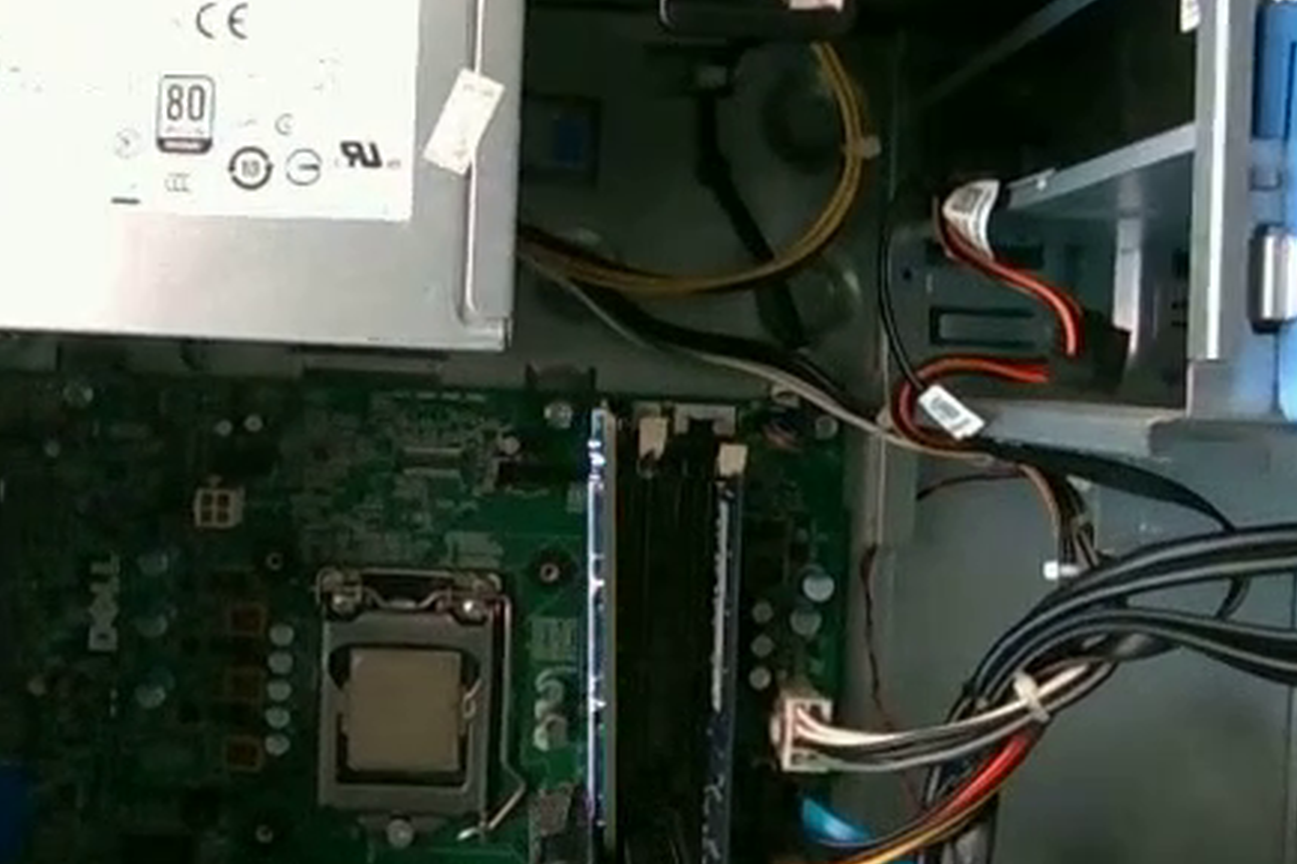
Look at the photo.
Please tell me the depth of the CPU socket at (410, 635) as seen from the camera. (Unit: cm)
Maybe 32 cm.

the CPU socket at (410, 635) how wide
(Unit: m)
I'd estimate 0.05 m.

